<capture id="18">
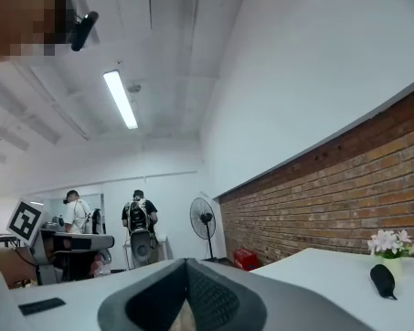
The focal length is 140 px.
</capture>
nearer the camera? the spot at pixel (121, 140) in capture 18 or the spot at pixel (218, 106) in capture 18 the spot at pixel (218, 106) in capture 18
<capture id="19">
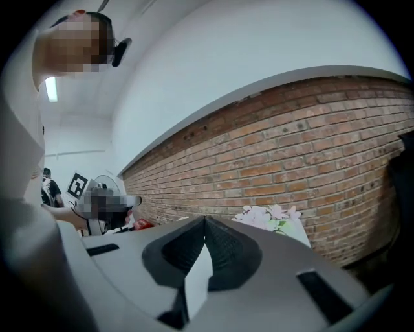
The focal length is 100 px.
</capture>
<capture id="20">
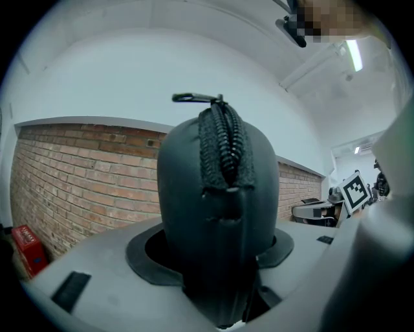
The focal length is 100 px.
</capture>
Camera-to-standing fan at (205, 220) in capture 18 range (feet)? 7.7 ft
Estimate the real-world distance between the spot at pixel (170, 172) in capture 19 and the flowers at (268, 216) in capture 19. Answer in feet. 2.7 ft
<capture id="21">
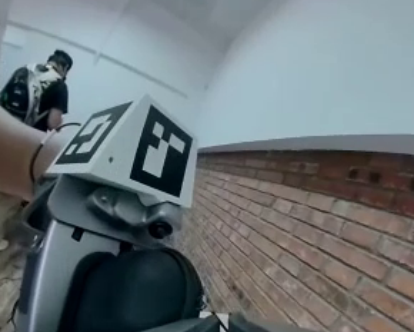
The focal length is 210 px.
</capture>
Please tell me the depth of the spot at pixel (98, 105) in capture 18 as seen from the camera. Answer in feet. 7.0 ft
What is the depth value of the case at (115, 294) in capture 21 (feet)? 0.3 ft
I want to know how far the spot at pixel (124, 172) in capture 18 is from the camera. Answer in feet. 9.5 ft
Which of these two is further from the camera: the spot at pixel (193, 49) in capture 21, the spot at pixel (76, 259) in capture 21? the spot at pixel (193, 49) in capture 21
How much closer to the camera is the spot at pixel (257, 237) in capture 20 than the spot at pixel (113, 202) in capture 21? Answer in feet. 0.2 ft
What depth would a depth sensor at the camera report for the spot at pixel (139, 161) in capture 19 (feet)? 4.1 ft
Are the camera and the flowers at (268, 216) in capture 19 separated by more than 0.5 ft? yes
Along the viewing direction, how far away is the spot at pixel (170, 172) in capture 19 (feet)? 2.9 ft
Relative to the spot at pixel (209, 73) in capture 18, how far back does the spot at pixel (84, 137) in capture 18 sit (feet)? 2.3 ft
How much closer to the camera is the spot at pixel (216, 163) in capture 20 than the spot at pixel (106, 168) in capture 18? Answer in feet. 9.1 ft
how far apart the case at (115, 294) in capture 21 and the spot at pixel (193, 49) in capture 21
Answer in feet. 10.7 ft
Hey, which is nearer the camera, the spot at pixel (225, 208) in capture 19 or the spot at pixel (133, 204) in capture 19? the spot at pixel (133, 204) in capture 19
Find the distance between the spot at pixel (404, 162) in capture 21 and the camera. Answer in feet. 1.4 ft
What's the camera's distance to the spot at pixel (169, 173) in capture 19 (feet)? 3.0 ft
